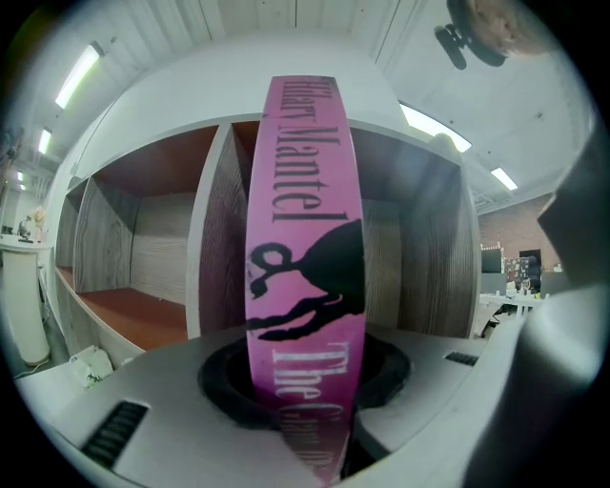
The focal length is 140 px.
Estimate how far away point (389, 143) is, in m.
0.109
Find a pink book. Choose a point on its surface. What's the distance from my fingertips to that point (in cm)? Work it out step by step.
Where the fingertips would meet: pixel (315, 310), depth ≈ 11.0 cm
Pink book: pixel (306, 239), depth ≈ 5.9 cm
Forward = object depth - fingertip depth = 5.9 - 11.0 = -5.1 cm
Right of the fingertips ≈ -0.8 cm
Down from the fingertips ≈ -5.5 cm
Straight-line distance = sqrt(forward^2 + right^2 + down^2) = sqrt((-5.1)^2 + (-0.8)^2 + (-5.5)^2) = 7.5 cm
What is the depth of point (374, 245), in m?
0.226
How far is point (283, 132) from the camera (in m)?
0.067
